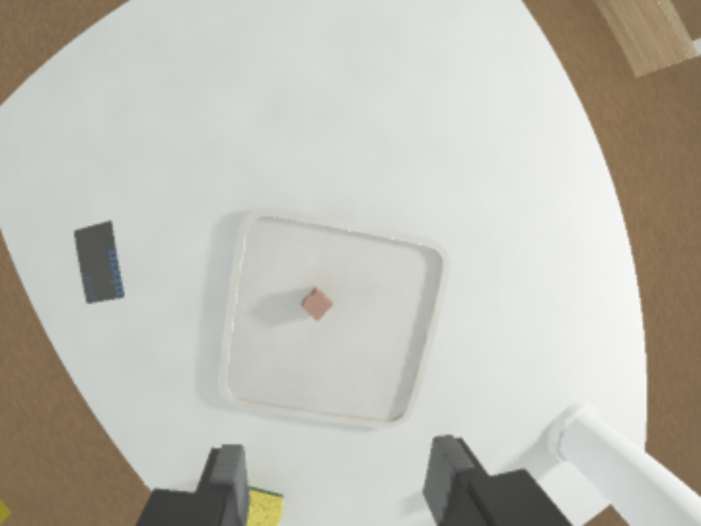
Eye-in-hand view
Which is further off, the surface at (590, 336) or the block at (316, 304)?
surface at (590, 336)
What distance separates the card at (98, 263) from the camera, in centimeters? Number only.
32.4
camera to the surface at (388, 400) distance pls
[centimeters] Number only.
37.6
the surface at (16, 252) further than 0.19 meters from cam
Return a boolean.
True
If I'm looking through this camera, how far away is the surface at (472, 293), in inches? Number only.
15.0
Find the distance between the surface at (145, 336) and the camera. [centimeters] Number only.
33.8
